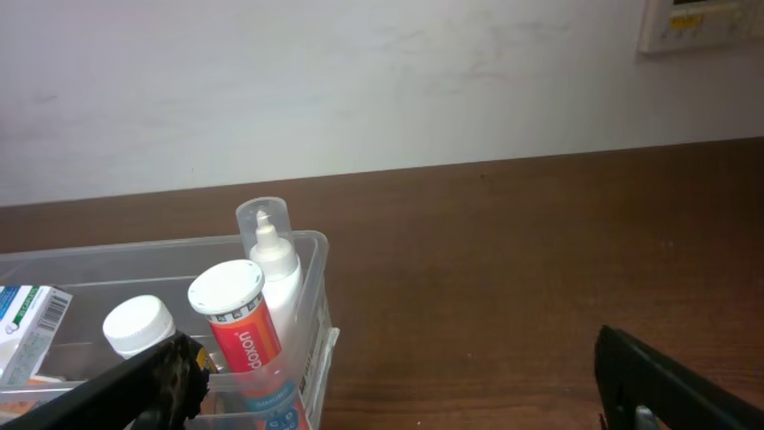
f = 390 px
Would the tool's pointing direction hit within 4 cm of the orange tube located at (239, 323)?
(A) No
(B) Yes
A

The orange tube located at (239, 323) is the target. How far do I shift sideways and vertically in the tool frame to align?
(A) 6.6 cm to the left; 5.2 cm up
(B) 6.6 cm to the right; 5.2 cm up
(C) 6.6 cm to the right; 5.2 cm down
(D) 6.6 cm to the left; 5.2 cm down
D

